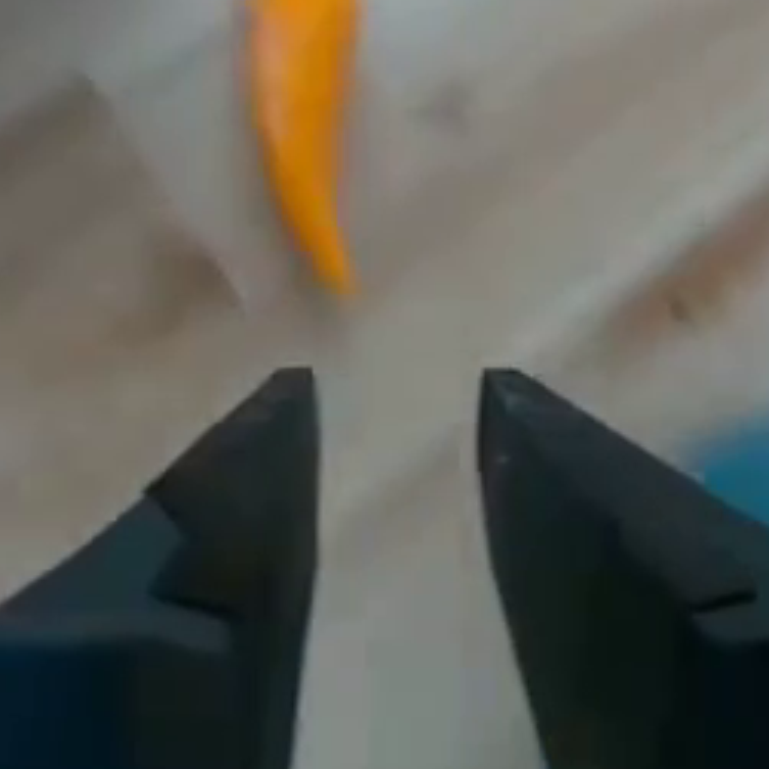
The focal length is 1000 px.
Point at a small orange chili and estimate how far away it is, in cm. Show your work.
Location: (304, 105)
Edges: (253, 114), (348, 116)
Size in pixels = √((348 − 253)² + (116 − 114)²) = 95 px
Real size ≈ 1.6 cm
Distance from the camera = focal length × real size / size in pixels = 1000 × 1.6 / 95 = 16.8 cm
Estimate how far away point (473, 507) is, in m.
0.183
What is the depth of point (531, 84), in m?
0.179
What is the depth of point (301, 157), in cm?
15.9
